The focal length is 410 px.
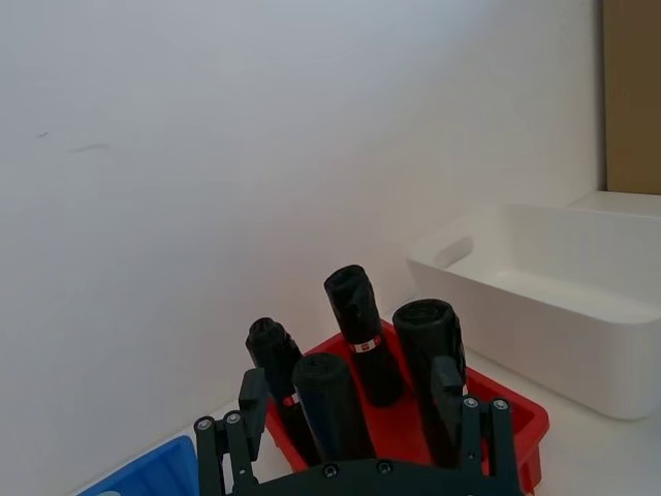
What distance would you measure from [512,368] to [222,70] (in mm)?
461

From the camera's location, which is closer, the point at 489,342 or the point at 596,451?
the point at 596,451

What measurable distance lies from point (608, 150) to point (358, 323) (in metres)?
0.696

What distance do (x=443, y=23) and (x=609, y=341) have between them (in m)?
0.479

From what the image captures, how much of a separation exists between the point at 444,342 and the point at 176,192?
0.332m

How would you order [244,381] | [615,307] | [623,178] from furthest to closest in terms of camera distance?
[623,178] > [615,307] > [244,381]

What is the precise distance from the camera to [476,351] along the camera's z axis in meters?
0.489

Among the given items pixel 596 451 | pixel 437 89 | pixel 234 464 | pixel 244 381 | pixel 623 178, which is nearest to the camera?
pixel 234 464

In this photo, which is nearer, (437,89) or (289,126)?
(289,126)

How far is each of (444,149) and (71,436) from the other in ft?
2.028

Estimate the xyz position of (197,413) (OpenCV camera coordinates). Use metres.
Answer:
(-0.175, 0.223, 0.526)

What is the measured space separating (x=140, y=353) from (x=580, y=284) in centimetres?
56.0

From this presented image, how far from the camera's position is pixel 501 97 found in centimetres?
66.5

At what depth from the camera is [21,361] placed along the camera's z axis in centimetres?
41.8

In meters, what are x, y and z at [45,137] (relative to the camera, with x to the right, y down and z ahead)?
(-0.281, -0.102, 0.395)

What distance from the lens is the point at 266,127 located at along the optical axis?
49.5cm

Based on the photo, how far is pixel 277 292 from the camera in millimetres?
545

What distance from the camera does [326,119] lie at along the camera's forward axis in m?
0.529

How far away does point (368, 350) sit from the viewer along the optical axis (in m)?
0.418

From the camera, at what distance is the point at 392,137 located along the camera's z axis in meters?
0.582

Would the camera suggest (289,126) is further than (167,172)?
Yes

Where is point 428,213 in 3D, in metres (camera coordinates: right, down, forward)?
(0.150, -0.044, 0.639)

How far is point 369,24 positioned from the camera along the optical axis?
53.0cm
